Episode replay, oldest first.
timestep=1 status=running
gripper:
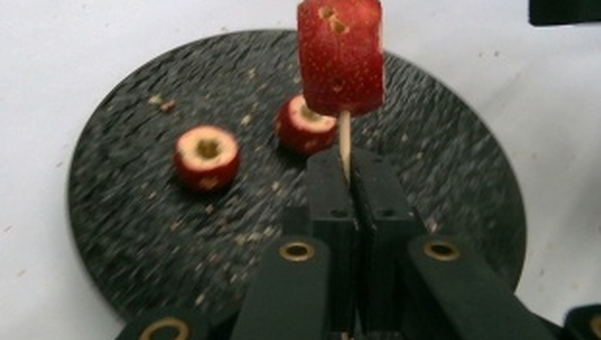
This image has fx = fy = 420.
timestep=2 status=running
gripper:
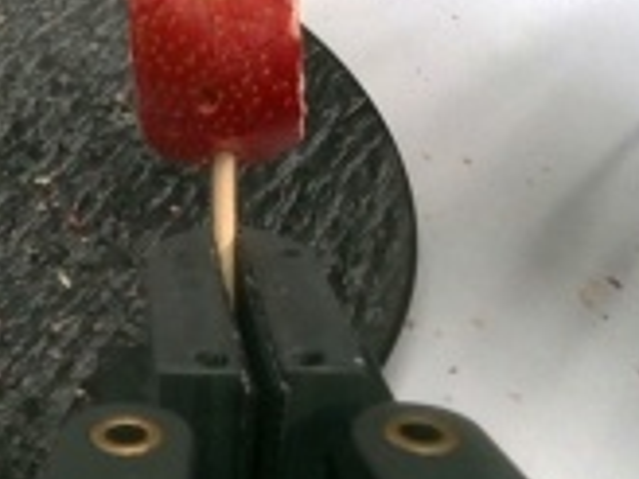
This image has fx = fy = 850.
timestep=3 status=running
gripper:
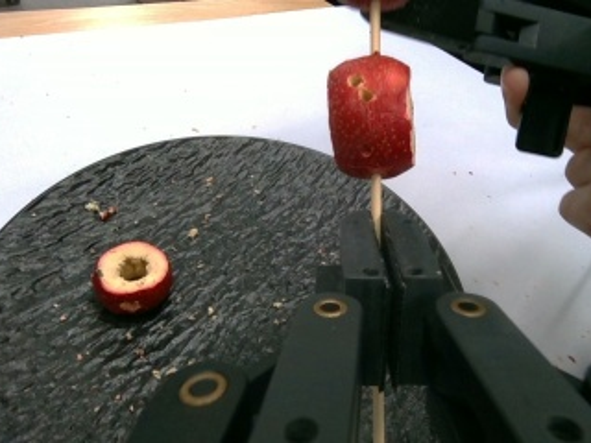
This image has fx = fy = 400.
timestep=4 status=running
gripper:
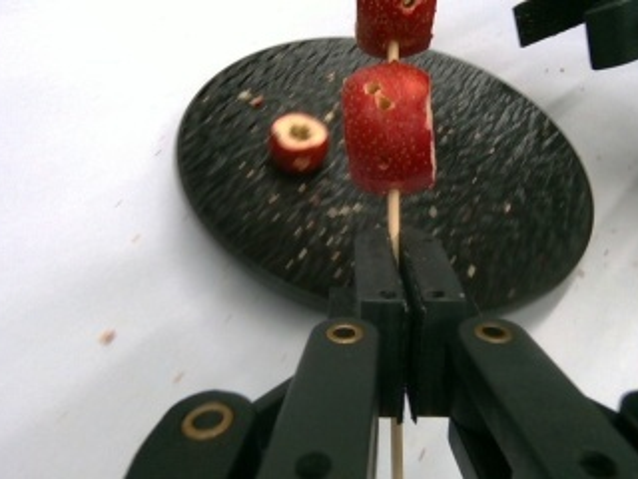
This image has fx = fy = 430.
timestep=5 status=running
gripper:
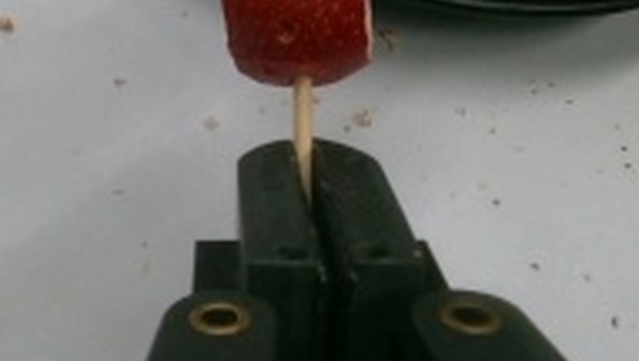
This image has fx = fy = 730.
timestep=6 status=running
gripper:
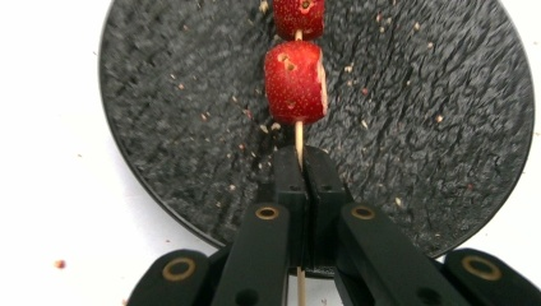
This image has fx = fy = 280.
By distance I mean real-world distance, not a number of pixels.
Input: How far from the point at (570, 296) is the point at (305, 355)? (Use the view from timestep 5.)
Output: 10.0 cm
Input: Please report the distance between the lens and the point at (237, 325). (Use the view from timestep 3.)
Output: 17.8 cm
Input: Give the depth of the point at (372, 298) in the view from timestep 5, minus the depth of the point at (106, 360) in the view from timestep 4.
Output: -8.6 cm
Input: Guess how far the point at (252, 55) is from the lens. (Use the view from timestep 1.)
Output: 25.2 cm
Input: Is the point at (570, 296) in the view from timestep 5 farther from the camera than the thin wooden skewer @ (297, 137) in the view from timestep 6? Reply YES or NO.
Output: YES
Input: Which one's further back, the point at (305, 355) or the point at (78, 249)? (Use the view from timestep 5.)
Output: The point at (78, 249)
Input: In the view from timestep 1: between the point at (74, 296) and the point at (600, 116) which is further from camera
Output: The point at (600, 116)
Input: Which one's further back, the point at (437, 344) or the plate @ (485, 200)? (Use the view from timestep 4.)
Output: The plate @ (485, 200)
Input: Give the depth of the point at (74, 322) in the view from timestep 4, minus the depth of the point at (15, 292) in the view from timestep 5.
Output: 3.8 cm
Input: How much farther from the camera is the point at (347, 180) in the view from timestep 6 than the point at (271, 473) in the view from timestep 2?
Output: 4.7 cm
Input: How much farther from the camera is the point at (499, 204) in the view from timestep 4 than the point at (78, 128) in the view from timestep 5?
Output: 5.7 cm
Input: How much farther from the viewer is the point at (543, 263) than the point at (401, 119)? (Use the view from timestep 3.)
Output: 16.5 cm
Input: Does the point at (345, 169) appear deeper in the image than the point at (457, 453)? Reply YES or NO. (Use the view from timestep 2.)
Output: YES
